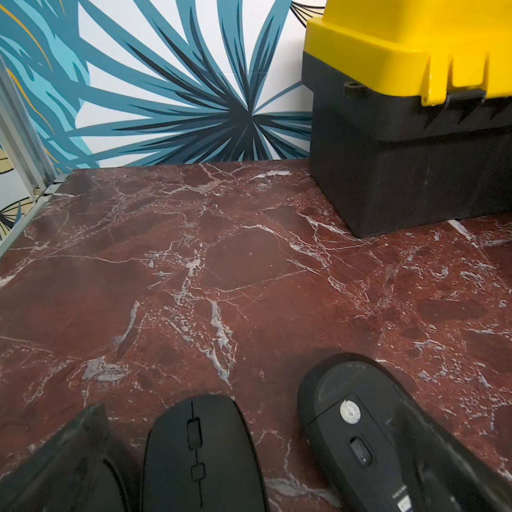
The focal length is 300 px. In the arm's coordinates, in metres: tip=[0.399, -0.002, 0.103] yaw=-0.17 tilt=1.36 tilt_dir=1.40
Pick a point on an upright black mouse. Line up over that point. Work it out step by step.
Upright black mouse: at (202, 451)
Where the gripper would land: (250, 481)
Error right in the image ~ -0.025 m
Error up in the image ~ 0.013 m
Image right, in the arm's axes = (cos(yaw), sin(yaw)) = (cos(-0.17), sin(-0.17)) = (0.986, -0.169)
Image up, in the arm's axes = (-sin(yaw), cos(yaw)) = (0.169, 0.986)
Move = error right * image right + error up * image up = -0.025 * (0.986, -0.169) + 0.013 * (0.169, 0.986) = (-0.022, 0.017) m
New position = tip + move = (0.399, -0.002) + (-0.022, 0.017) = (0.377, 0.015) m
Length of the move = sqrt((-0.022)**2 + 0.017**2) = 0.028 m
Lined up already (within 0.02 m)? 0.028 >= 0.02, so no
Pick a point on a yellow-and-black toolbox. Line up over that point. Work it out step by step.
Yellow-and-black toolbox: at (467, 76)
Where the gripper would land: (250, 481)
Error right in the image ~ 0.137 m
Error up in the image ~ 0.165 m
Image right, in the arm's axes = (cos(yaw), sin(yaw)) = (cos(-0.17), sin(-0.17)) = (0.986, -0.169)
Image up, in the arm's axes = (-sin(yaw), cos(yaw)) = (0.169, 0.986)
Move = error right * image right + error up * image up = 0.137 * (0.986, -0.169) + 0.165 * (0.169, 0.986) = (0.163, 0.140) m
New position = tip + move = (0.399, -0.002) + (0.163, 0.140) = (0.562, 0.138) m
Length of the move = sqrt(0.163**2 + 0.140**2) = 0.215 m
Lined up already (within 0.02 m)? 0.215 >= 0.02, so no
